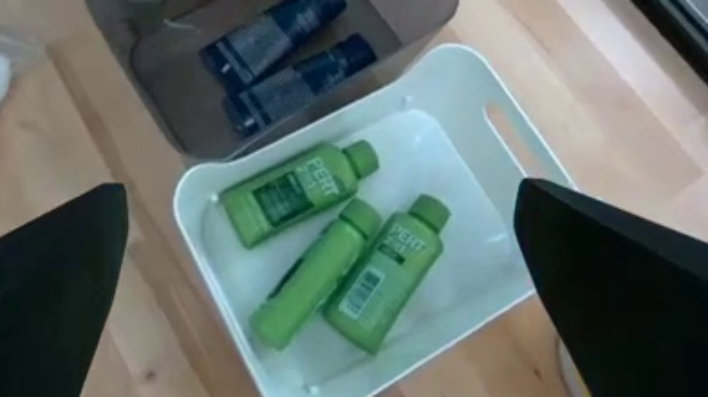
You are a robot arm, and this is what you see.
Measured against the claw, the white tray @ column 423, row 123 lies right.
For the fingertips to be even with the bright green little bottle @ column 295, row 190, the arm must advance 22.1 centimeters.
The range from the camera to the white tray @ column 423, row 123 is 40.5 centimeters.
